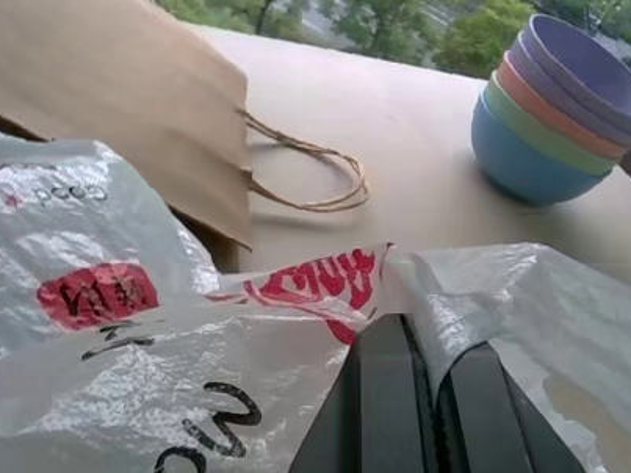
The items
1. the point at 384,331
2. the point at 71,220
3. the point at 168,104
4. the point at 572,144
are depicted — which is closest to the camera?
the point at 384,331

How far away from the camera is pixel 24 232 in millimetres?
198

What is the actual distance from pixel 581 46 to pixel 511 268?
0.54 meters

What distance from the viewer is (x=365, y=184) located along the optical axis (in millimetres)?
456

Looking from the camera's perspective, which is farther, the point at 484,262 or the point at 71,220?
the point at 71,220

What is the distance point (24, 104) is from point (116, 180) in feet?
0.17

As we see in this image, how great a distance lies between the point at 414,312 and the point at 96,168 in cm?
16.9

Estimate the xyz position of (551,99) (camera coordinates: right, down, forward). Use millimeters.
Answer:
(187, -108, 487)

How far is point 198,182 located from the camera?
1.089 ft

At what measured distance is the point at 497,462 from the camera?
0.206ft

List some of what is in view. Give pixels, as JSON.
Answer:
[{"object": "brown paper bag", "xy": [39, 54]}]

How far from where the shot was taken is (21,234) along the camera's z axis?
0.646 ft

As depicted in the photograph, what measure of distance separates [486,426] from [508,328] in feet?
0.12

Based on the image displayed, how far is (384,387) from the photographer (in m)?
0.07

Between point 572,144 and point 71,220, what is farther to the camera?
point 572,144

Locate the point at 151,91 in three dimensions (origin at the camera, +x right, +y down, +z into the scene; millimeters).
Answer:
(-89, -79, 351)

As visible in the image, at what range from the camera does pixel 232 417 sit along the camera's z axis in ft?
0.35

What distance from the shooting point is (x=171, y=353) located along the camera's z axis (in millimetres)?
119
